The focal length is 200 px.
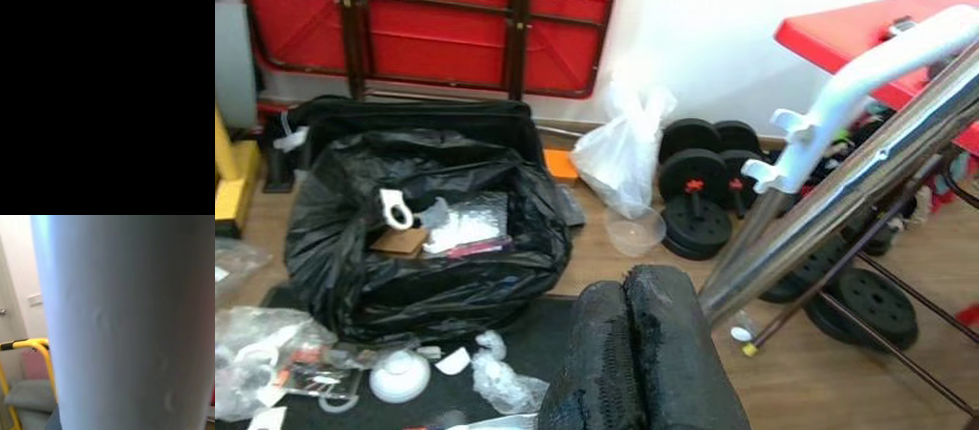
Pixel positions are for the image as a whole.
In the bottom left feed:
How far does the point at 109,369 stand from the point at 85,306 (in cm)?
1.5

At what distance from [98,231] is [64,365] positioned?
1.23 inches

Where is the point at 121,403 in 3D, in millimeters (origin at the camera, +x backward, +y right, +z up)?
(-47, 3, -18)

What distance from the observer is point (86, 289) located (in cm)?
4.1

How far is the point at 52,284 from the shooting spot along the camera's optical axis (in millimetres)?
46

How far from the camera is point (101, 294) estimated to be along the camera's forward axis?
0.04 m

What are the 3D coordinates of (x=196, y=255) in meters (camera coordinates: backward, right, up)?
(-0.040, 0.017, 0.013)

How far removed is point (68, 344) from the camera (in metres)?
0.05

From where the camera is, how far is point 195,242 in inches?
1.52

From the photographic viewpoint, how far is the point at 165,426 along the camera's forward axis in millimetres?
50

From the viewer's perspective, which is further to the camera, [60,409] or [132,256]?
[60,409]

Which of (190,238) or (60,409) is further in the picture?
(60,409)

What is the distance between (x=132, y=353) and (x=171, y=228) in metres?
0.03

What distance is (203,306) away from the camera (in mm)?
44

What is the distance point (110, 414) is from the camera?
0.05m

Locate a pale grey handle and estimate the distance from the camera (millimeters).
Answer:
(136,323), 41 millimeters

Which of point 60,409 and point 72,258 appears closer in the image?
point 72,258
